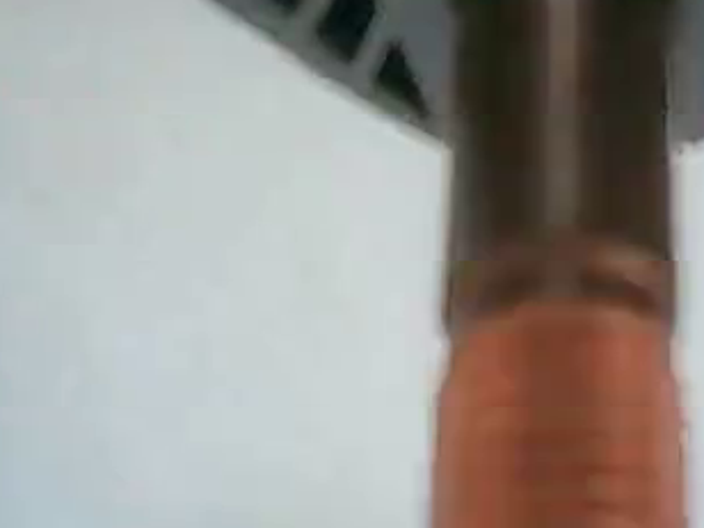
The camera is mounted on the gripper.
Of the surface at (37,437) and the surface at (179,88), the one farther from the camera is the surface at (37,437).
The camera's distance to the surface at (421,174) comes out to 16.7 cm.
The surface at (120,122) appears at a camera distance of 17.1 cm.
Seen from the camera, the surface at (154,3) lies at a depth of 16.2 cm.
Looking through the camera, the surface at (106,268) is about 18.1 cm away.
The distance of the surface at (421,174) from the surface at (156,62) is about 4.6 cm.
In this image, the depth of the surface at (156,62) is roughly 16.6 cm.
